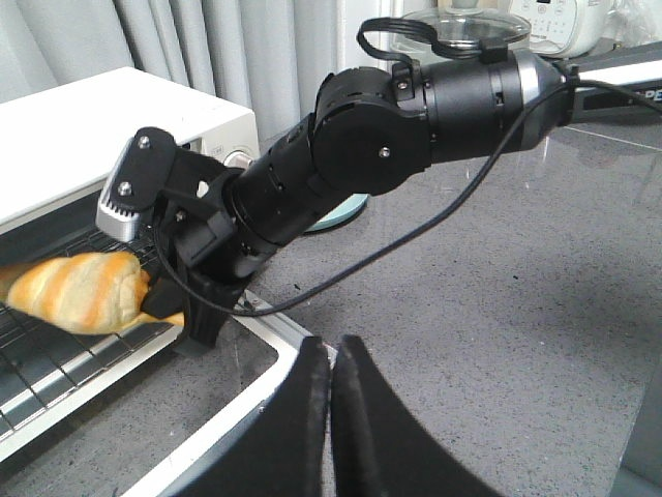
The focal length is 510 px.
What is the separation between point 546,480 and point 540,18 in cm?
91.1

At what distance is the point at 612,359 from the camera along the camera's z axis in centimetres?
47.7

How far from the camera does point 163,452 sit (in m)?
0.409

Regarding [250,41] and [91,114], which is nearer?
[91,114]

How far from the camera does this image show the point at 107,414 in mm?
438

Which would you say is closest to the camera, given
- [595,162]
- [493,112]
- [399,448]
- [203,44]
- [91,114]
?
[399,448]

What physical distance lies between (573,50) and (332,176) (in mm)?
930

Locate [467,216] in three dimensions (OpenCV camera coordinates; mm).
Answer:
(178, -15, 670)

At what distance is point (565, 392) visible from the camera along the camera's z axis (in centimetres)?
45.0

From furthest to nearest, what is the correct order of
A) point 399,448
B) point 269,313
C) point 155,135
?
point 269,313 → point 155,135 → point 399,448

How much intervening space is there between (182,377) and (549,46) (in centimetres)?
94.7

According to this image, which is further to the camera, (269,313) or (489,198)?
(489,198)

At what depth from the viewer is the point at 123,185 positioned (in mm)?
292

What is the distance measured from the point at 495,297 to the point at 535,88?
0.336 meters

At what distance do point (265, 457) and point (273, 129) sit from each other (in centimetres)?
87.3

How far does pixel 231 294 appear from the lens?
34.5 centimetres

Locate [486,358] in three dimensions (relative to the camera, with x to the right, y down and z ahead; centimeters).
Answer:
(14.6, 12.3, 48.3)

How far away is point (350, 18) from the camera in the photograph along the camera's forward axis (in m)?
0.934

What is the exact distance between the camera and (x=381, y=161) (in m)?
0.266

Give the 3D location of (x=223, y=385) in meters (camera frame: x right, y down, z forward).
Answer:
(-0.097, 0.142, 0.462)

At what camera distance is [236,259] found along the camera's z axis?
327 millimetres

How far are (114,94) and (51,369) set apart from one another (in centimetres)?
25.6

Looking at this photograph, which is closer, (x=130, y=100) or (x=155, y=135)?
(x=155, y=135)
